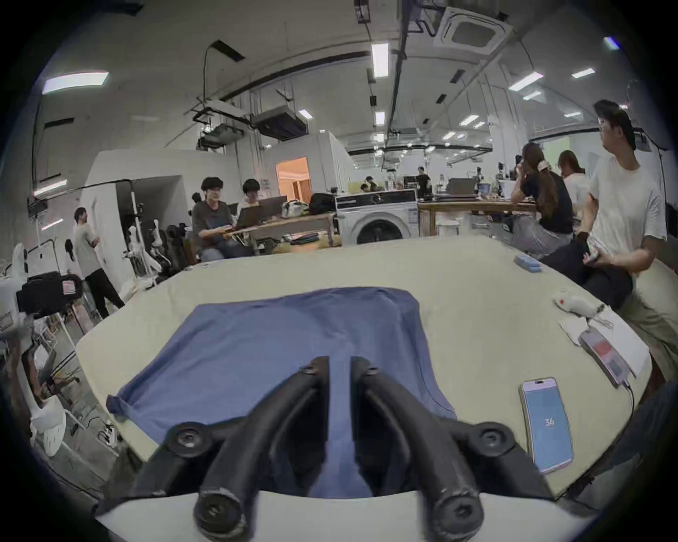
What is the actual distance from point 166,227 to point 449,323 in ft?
20.492

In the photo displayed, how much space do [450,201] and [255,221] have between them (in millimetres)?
1610

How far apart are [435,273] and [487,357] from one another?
0.370 m

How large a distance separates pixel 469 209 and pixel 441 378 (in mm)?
1381

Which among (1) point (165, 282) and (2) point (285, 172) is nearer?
(1) point (165, 282)

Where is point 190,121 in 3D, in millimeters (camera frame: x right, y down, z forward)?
(-4426, -4474, 3757)

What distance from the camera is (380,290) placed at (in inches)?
18.34

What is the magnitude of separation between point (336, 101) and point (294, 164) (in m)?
3.298

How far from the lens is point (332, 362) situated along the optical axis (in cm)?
31.4

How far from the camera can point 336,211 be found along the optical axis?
1.420 metres

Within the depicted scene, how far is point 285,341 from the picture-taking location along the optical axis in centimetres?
37.8

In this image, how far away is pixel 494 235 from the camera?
2.942 m

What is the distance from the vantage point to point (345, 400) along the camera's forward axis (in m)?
0.242

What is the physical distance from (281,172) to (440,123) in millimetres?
6609

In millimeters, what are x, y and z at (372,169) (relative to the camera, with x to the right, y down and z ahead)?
(1345, -4160, 7449)

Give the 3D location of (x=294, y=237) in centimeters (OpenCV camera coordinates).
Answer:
(-51.4, -39.4, 227.2)

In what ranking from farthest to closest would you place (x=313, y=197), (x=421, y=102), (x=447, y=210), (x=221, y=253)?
(x=421, y=102) → (x=221, y=253) → (x=313, y=197) → (x=447, y=210)

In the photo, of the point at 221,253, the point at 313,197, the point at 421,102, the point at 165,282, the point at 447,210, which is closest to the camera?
the point at 165,282

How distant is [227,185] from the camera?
5.136m

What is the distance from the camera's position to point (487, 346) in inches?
10.88

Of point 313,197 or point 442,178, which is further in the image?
point 442,178

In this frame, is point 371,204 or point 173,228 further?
point 173,228

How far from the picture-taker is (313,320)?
0.438 m
